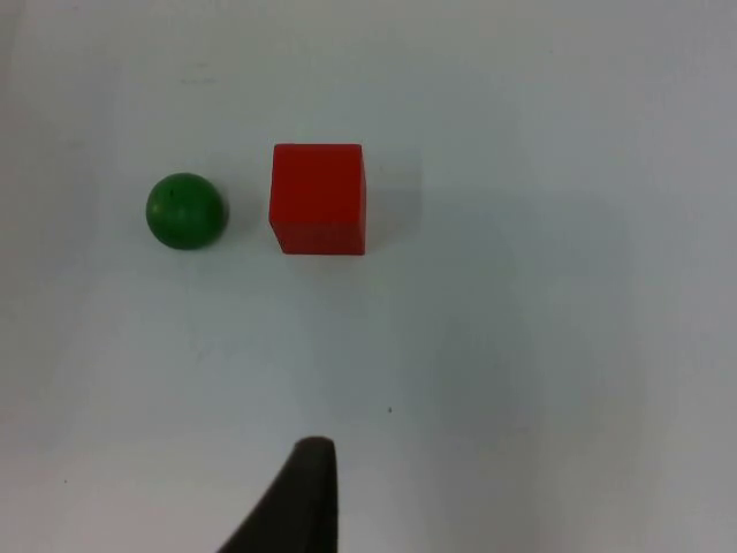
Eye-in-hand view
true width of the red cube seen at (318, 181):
4.9 centimetres
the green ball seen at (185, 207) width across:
4.3 centimetres
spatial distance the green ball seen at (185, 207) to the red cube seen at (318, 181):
7.7 centimetres
